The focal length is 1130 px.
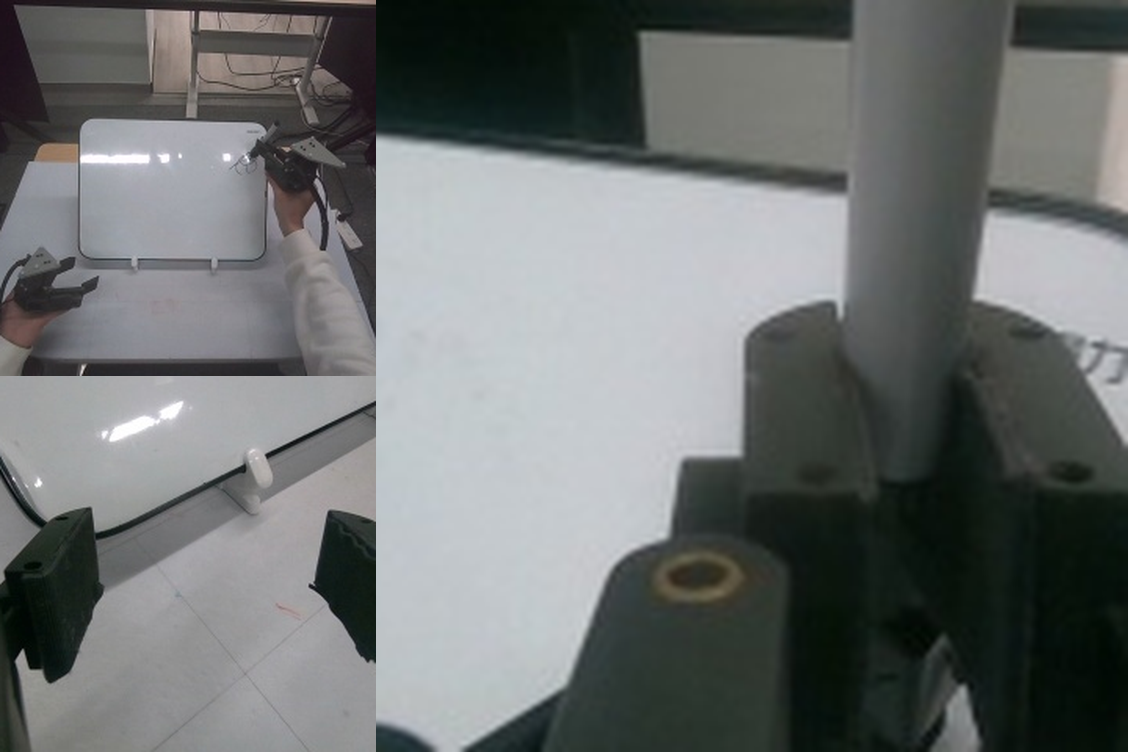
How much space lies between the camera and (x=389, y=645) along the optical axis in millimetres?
161

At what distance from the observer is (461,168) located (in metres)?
0.204

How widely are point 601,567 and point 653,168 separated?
6.8 cm

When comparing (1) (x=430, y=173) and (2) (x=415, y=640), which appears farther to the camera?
(1) (x=430, y=173)

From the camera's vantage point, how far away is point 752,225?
0.171 meters

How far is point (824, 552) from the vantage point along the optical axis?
0.077 metres

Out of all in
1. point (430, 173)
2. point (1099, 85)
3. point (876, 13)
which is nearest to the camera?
point (876, 13)

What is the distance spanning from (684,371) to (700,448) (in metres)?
0.013

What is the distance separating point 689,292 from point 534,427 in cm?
3.1

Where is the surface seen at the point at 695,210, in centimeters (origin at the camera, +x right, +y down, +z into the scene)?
(-0.9, -2.6, 17.7)

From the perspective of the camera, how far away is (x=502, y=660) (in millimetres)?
153

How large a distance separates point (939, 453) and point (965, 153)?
0.028 meters

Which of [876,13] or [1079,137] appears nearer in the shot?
[876,13]

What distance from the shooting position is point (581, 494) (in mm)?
161

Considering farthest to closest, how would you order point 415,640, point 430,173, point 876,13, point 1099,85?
point 1099,85 > point 430,173 > point 415,640 > point 876,13

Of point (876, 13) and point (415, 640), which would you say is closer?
point (876, 13)

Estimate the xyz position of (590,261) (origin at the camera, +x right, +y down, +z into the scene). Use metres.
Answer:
(-0.025, -0.018, 0.181)

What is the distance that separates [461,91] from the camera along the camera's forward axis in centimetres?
144.7

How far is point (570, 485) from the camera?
16.2 cm

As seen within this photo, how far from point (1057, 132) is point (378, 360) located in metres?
1.503

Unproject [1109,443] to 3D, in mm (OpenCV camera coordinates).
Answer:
(26, 5, 81)

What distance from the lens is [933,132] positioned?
0.263 feet
